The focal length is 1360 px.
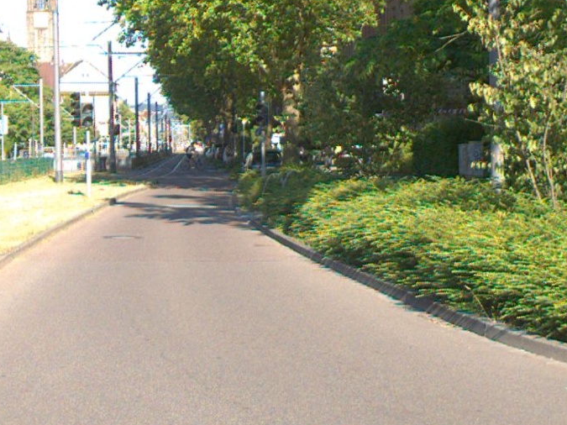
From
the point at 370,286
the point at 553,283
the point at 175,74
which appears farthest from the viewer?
the point at 175,74

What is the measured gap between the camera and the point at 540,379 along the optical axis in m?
9.46

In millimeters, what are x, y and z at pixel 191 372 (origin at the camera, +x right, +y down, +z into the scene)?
(-649, 1070, 9609)

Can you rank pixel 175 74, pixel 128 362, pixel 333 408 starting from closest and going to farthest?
pixel 333 408 → pixel 128 362 → pixel 175 74

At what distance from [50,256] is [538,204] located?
1008 centimetres

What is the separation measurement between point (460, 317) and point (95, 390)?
4.45 meters

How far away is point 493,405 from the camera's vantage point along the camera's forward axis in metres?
8.56

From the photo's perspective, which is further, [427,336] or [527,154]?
[527,154]

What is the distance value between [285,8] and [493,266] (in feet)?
108

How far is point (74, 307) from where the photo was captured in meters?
13.8

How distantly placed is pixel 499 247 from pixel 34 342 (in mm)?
4127

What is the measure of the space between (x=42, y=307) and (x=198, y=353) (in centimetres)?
370

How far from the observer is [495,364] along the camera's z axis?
10.1m

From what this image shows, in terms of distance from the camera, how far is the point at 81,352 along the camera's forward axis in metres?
10.6

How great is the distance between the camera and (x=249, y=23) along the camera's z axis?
166 ft

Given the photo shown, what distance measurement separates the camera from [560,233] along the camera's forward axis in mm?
12166

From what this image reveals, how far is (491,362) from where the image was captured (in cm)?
1021

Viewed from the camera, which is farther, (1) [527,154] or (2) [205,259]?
(2) [205,259]

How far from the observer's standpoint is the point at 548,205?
13332 mm

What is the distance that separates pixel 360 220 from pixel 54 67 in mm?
46577

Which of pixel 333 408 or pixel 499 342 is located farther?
pixel 499 342

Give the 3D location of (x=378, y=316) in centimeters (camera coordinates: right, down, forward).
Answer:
(92, 95, 1331)

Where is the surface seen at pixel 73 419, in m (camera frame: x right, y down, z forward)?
(-1.21, 1.13, 7.81)
